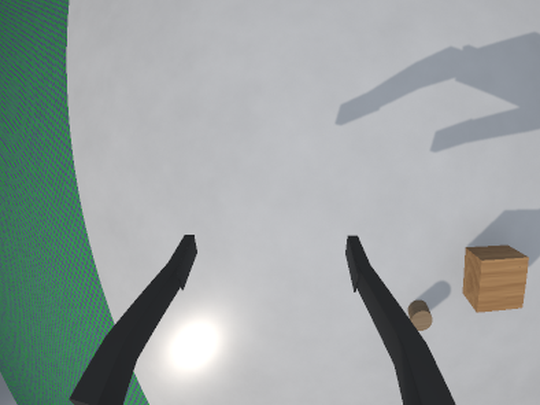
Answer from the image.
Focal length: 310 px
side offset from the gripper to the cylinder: 11.5 cm to the right
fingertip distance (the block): 16.7 cm
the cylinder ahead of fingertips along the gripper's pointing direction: 1.4 cm
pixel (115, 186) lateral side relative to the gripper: left
